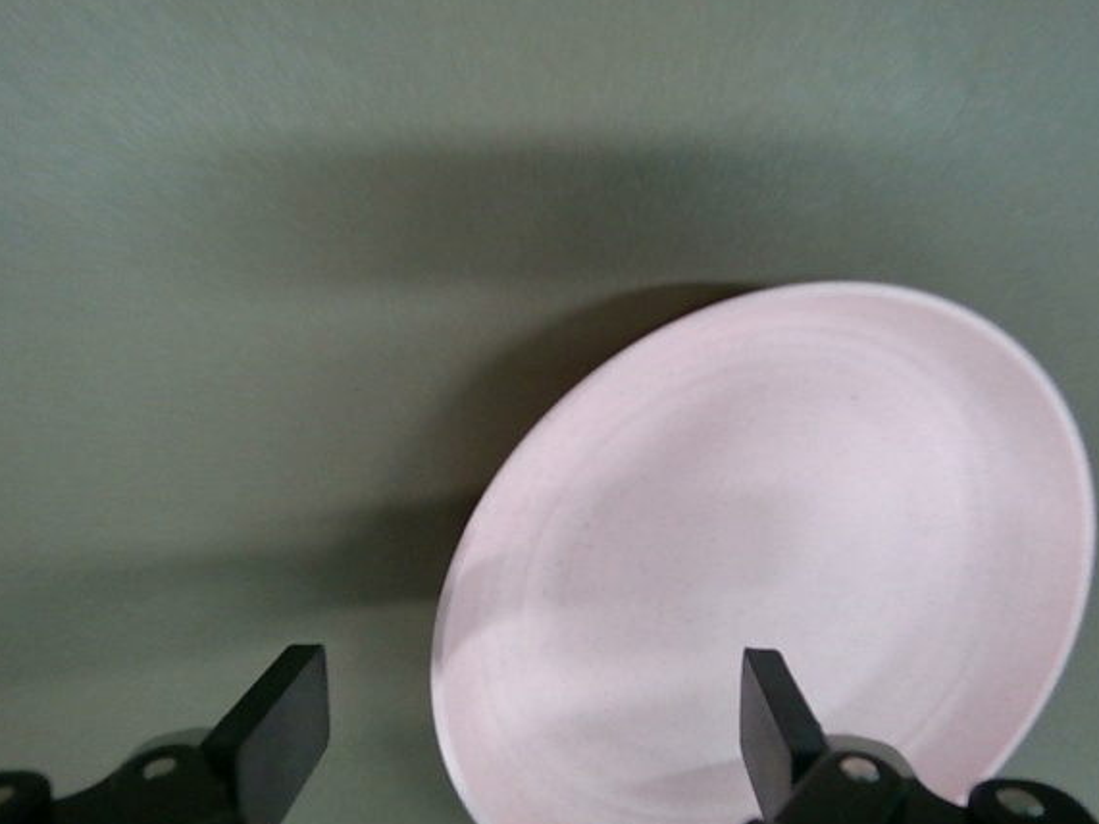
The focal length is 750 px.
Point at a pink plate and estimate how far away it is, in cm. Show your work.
Position in the image: (786, 559)
Edge pixels: (432, 653), (1091, 489)
Apparent size = sqrt((1091 - 432)**2 + (653 - 489)**2) = 679 px
Real size ~ 19.4 cm
Distance = focal length * real size / apparent size = 750 * 19.4 / 679 = 21.4 cm
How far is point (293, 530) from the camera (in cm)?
19.8
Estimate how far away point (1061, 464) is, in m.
0.218
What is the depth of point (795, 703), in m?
0.127
